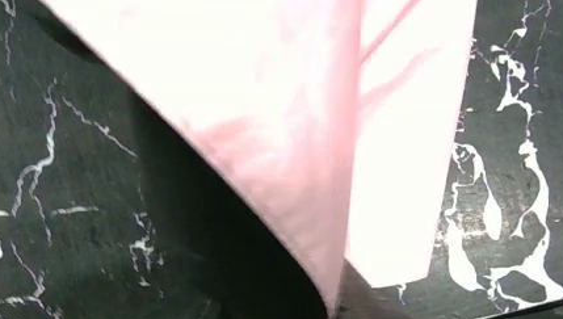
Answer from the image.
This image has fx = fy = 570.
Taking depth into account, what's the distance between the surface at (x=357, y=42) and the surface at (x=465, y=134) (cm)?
My estimate is 5.5 cm.
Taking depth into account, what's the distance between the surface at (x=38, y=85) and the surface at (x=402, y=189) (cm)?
My estimate is 12.9 cm.
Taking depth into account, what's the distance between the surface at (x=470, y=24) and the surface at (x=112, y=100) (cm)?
My estimate is 12.5 cm.
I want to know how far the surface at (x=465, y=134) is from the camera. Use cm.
Its depth is about 19.9 cm.
